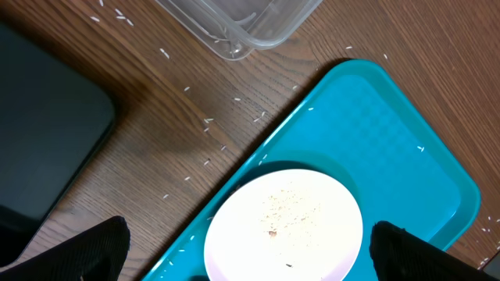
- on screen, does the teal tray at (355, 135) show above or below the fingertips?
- In the camera image, the teal tray at (355, 135) is above the fingertips.
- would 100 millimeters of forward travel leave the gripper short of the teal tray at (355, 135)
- yes
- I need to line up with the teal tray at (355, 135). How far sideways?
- 4.8 inches right to line up with the teal tray at (355, 135).
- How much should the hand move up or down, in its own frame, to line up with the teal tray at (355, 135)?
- The up/down move of the end effector in its own frame that lines it up with the teal tray at (355, 135) is 2.0 inches down.
